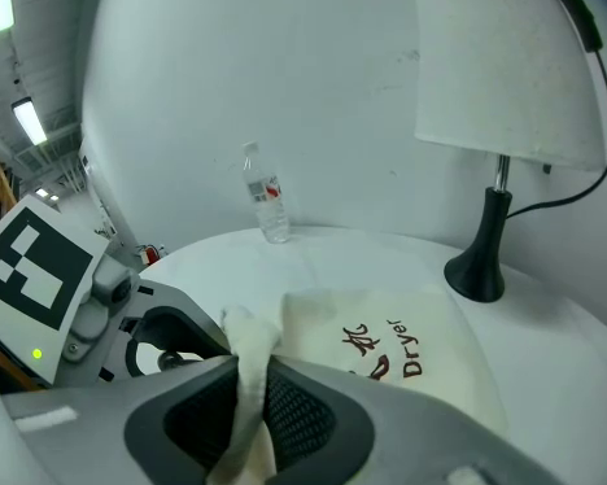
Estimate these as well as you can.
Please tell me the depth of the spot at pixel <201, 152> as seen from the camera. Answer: 58.3 cm
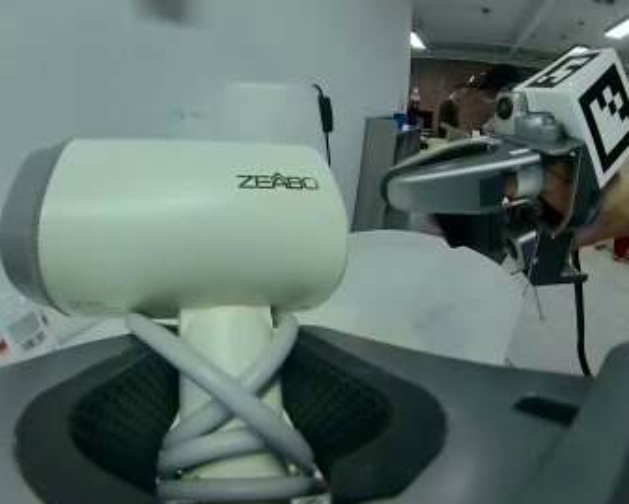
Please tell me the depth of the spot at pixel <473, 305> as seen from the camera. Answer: 58.5 cm
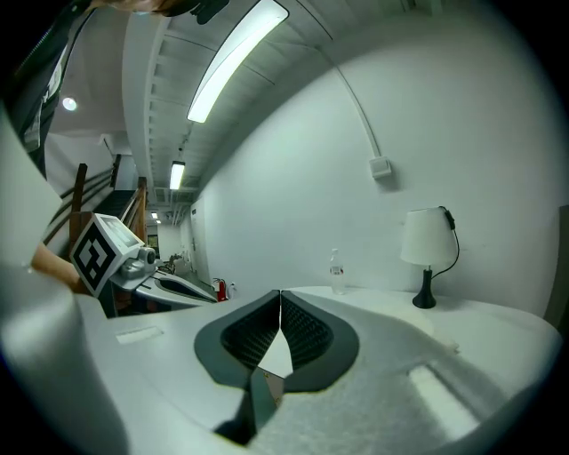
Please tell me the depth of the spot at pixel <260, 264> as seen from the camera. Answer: 123.7 cm
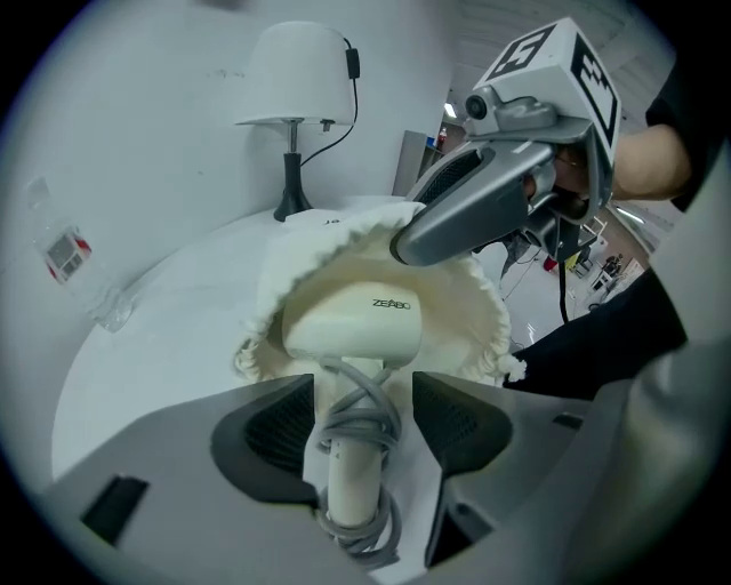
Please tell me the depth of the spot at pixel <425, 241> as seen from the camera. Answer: 9.0 cm
